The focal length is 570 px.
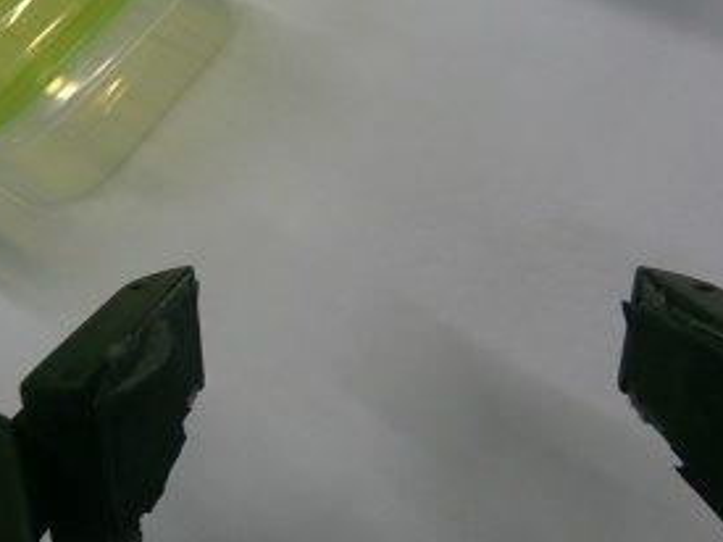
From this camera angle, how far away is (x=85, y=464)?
6.5cm

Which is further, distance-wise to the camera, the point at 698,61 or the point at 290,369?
the point at 698,61

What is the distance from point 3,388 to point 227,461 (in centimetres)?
6.1

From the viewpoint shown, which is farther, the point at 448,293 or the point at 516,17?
the point at 516,17

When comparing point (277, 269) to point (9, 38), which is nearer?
point (277, 269)

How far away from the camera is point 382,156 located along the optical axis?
0.162m

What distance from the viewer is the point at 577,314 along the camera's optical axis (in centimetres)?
14.3

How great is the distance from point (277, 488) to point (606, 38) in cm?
15.8

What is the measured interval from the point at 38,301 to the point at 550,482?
13.7 centimetres

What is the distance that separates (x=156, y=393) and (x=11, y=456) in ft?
0.063

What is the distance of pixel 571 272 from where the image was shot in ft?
0.481

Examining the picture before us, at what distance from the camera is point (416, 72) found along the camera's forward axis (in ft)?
0.561

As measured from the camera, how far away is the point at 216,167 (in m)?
0.163

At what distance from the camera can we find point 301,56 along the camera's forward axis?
17.5 centimetres

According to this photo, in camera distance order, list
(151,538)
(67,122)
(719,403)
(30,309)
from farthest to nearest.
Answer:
(67,122) > (30,309) > (151,538) > (719,403)

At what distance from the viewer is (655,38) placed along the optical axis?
0.560 feet

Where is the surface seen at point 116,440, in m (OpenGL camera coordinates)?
(-0.029, -0.020, -0.067)

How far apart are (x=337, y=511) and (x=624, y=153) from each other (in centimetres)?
12.0

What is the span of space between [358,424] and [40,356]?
3.29 inches

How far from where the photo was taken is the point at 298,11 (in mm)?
182

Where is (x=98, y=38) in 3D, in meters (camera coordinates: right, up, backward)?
(-0.056, 0.049, -0.120)

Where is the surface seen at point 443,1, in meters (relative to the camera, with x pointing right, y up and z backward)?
(0.026, 0.085, -0.180)

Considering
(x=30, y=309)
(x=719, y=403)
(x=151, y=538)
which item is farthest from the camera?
(x=30, y=309)
